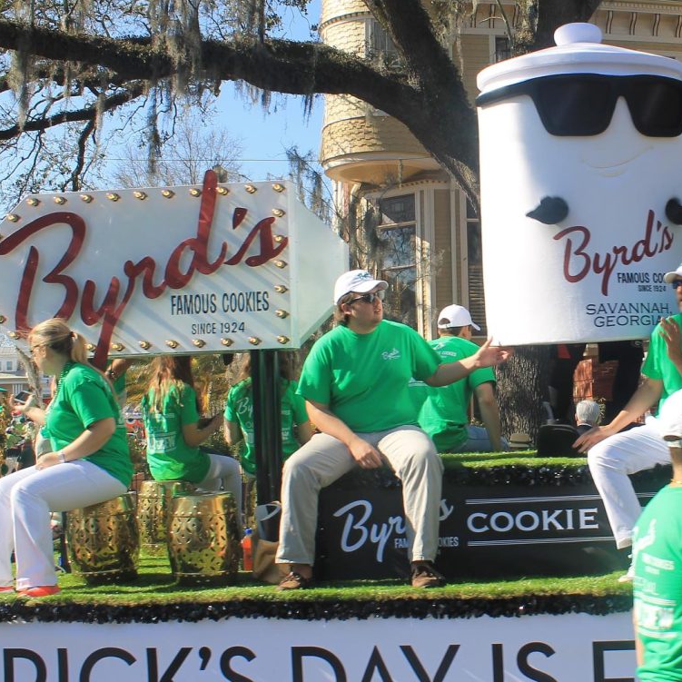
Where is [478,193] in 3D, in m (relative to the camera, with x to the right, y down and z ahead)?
(1.30, -1.39, 9.38)

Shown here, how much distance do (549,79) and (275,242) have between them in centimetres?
156

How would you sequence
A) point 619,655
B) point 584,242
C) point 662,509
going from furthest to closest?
point 584,242
point 619,655
point 662,509

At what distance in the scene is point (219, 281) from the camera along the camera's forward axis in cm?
503

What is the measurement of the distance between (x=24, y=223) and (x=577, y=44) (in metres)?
2.98

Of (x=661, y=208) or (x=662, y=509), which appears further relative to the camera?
(x=661, y=208)

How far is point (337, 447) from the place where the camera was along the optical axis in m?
4.65

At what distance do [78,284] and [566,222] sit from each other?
2474mm

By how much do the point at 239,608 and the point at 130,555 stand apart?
1.18m

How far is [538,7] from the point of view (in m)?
9.10

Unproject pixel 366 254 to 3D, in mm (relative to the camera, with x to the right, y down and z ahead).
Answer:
(383, -1294, 14923)

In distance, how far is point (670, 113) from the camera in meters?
4.87

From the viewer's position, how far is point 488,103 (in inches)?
199

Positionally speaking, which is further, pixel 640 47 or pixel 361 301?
pixel 640 47

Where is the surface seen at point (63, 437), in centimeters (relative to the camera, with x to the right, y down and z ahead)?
(-134, 46, 484)

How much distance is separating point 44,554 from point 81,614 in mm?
411

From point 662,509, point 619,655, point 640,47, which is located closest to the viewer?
point 662,509

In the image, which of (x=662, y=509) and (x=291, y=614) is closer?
(x=662, y=509)

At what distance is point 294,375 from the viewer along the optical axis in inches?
268

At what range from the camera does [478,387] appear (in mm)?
6317

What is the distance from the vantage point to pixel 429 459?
14.8 feet

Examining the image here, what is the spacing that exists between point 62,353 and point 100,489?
672mm

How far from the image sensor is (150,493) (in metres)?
5.94
